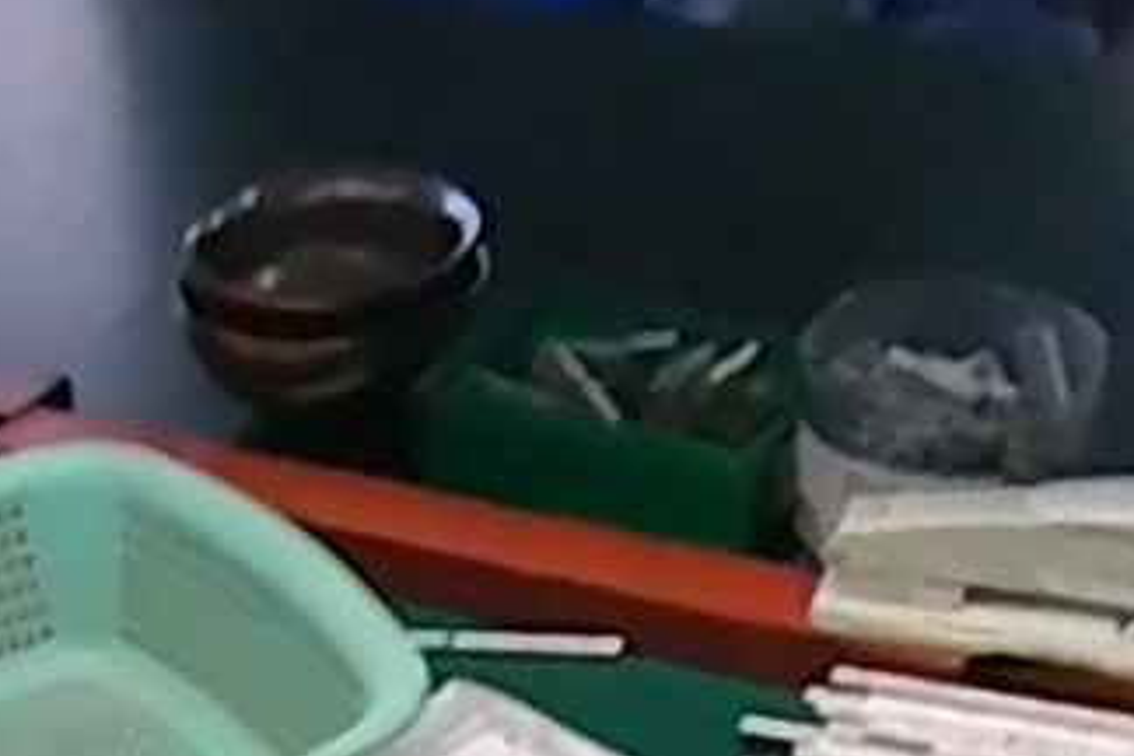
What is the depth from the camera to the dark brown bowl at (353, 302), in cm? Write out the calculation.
Edges: (176, 280), (486, 278)
True span parallel to the image plane ~ 13.4 cm
Apparent span = sqrt((486 - 176)**2 + (280 - 278)**2) = 310 px
Focal length ~ 2110 px
Depth = focal length * true span / apparent span = 2110 * 13.4 / 310 = 91.2 cm
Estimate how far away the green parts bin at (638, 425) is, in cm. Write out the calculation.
Edges: (417, 386), (791, 459)
True span parallel to the image plane ~ 14.9 cm
Apparent span = sqrt((791 - 417)**2 + (459 - 386)**2) = 381 px
Depth = focal length * true span / apparent span = 2110 * 14.9 / 381 = 82.5 cm
